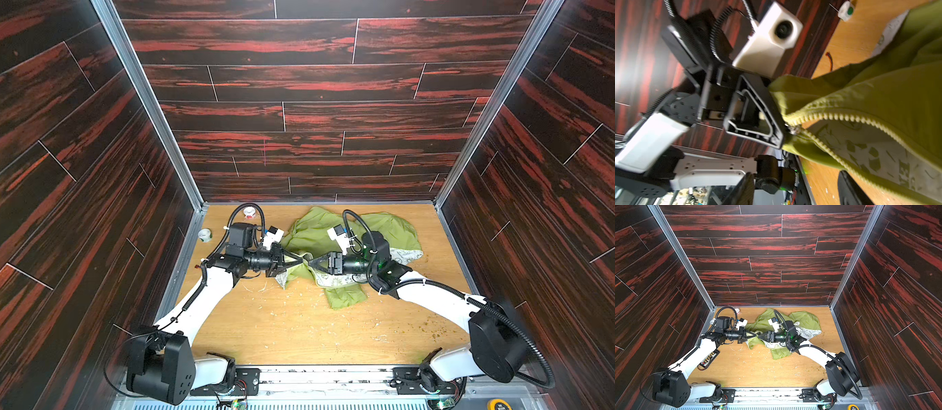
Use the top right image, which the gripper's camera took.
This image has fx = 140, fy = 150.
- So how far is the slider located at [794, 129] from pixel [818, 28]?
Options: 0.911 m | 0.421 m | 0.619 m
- 0.619 m
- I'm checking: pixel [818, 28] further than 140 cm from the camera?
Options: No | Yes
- No
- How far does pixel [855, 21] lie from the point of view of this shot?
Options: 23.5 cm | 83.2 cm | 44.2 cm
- 44.2 cm
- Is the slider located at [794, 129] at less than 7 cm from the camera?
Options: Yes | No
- No
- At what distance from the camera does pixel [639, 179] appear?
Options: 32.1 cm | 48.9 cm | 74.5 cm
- 32.1 cm
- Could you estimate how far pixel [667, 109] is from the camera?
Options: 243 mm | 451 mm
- 243 mm
